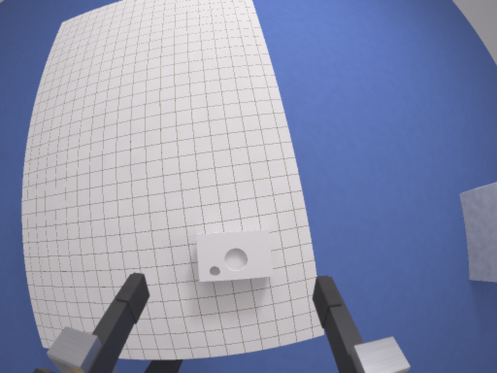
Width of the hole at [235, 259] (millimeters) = 46
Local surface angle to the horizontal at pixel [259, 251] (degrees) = 0
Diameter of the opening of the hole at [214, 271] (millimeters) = 22
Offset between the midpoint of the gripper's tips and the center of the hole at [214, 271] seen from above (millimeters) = 52
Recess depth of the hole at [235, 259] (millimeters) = 9
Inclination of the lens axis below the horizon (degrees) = 78
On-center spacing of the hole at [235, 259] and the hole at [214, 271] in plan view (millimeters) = 49
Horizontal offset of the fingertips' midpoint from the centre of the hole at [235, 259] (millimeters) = 18
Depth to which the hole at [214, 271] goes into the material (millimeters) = 15
